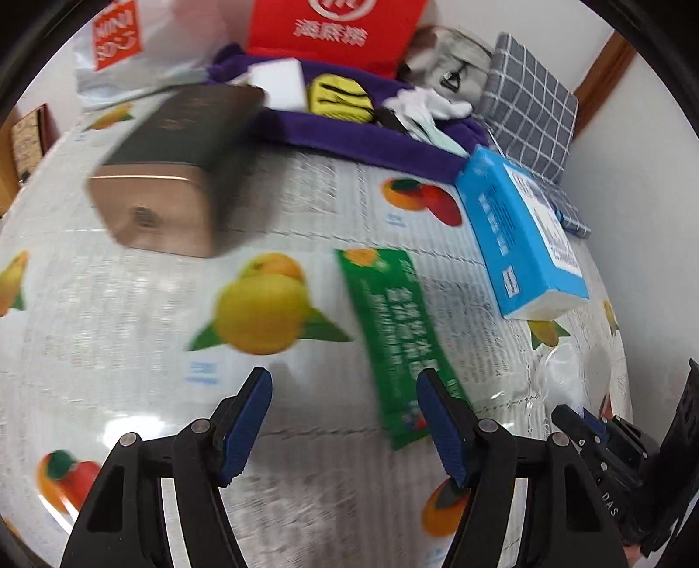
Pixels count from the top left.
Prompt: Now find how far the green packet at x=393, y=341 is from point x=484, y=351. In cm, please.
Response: 7.5 centimeters.

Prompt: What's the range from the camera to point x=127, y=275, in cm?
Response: 12.8 centimeters.

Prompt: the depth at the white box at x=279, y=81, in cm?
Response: 17.9 centimeters.

